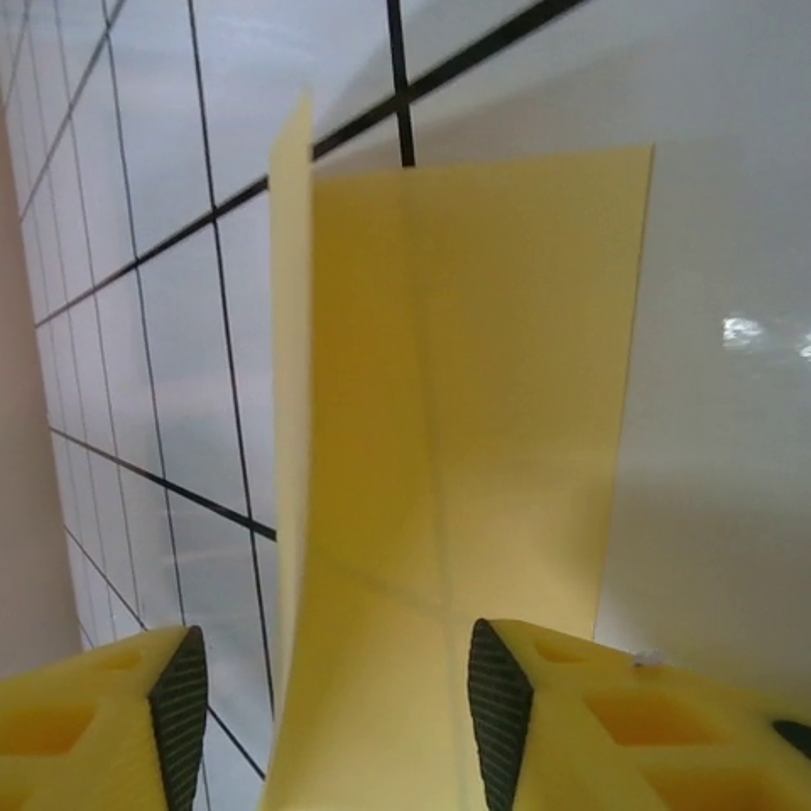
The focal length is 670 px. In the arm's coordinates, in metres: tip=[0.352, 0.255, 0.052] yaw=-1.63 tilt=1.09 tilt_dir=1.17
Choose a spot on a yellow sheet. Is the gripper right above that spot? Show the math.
Yellow sheet: at (468, 330)
Spot straight below the gripper: (535, 597)
Offset right in the picture ≈ -0.016 m
Offset up in the picture ≈ 0.043 m
Picture right, in the arm's axes = (cos(yaw), sin(yaw)) = (cos(-1.63), sin(-1.63)) = (-0.059, -0.998)
Picture up, in the arm's axes = (-sin(yaw), cos(yaw)) = (0.998, -0.059)
Move = offset right * picture right + offset up * picture up = -0.016 * (-0.059, -0.998) + 0.043 * (0.998, -0.059) = (0.044, 0.013) m
Goal = tip + move = (0.352, 0.255) + (0.044, 0.013) = (0.396, 0.268) m
Length of the move = sqrt(0.044^2 + 0.013^2) = 0.046 m
Lined up (within 0.02 m)? 0.046 >= 0.02, so no
